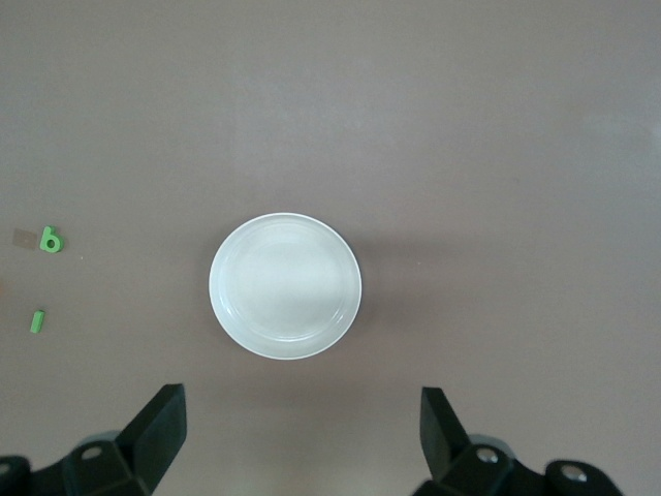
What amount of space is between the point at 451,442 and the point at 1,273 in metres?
0.641

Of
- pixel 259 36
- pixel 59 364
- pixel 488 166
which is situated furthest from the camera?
pixel 59 364

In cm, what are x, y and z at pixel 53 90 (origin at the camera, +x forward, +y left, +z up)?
(49.5, 35.0, 19.9)

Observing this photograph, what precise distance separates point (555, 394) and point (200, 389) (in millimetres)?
518

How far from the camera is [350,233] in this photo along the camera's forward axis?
53.6cm

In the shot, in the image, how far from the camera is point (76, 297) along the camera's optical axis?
544 millimetres

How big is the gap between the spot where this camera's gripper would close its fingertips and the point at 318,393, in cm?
43.9

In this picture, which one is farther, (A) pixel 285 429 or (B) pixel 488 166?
(A) pixel 285 429

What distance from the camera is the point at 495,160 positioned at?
1.714 ft

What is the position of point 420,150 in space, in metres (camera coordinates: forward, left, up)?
(0.518, -0.114, 0.129)

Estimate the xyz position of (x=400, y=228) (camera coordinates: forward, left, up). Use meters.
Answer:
(0.536, -0.090, 0.028)

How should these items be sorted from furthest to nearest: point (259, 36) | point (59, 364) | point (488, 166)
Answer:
1. point (59, 364)
2. point (488, 166)
3. point (259, 36)

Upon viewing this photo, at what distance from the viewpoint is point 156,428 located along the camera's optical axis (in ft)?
0.408

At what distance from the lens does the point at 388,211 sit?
0.532 m

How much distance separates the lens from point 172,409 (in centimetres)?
13.8

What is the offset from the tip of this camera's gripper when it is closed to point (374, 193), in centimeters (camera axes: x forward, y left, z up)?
(36.3, -6.5, 13.3)

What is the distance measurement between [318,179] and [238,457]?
42.7cm

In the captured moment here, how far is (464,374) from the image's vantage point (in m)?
0.576

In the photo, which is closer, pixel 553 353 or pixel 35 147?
pixel 35 147

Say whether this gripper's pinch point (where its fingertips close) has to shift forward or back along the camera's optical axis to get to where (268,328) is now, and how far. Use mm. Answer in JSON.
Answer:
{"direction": "forward", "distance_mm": 388}

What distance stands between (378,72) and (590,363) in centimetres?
50.8

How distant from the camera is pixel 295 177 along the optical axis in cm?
52.1

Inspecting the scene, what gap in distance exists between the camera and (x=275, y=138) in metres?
0.512

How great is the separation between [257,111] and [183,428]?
1.409 feet

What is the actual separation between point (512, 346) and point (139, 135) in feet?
1.911

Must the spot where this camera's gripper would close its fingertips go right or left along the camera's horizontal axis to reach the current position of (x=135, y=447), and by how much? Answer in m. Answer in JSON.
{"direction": "left", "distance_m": 0.045}

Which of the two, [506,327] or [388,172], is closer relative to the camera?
[388,172]
